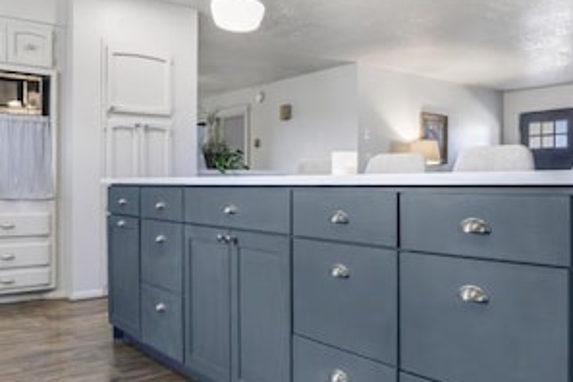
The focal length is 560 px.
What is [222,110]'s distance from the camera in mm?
9313

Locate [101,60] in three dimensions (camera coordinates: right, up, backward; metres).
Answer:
(-1.45, 1.03, -4.55)

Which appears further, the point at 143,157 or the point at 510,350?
the point at 143,157

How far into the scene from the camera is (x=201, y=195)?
2.30m

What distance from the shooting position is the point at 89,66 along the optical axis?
4498mm

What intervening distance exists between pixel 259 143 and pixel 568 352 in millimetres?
7632

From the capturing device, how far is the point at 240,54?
21.9 feet

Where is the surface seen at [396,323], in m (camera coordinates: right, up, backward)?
(0.29, -0.35, -1.44)

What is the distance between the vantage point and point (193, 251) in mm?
2331

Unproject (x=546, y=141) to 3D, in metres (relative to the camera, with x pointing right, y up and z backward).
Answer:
(3.98, 0.74, -8.25)

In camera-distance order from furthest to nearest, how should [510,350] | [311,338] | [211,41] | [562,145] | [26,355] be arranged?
1. [562,145]
2. [211,41]
3. [26,355]
4. [311,338]
5. [510,350]

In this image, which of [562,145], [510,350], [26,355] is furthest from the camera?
[562,145]

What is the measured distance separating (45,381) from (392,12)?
400 cm

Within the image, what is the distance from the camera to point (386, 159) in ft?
8.56

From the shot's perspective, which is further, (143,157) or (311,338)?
(143,157)

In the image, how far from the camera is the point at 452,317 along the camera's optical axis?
1.30 m

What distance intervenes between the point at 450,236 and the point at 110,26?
13.2ft

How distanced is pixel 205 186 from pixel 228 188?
0.19 m

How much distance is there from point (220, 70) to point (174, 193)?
5322 mm

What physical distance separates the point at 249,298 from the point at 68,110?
10.1ft

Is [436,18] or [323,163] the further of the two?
[436,18]

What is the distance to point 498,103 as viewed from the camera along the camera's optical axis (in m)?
8.73

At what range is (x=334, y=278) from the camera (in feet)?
5.36
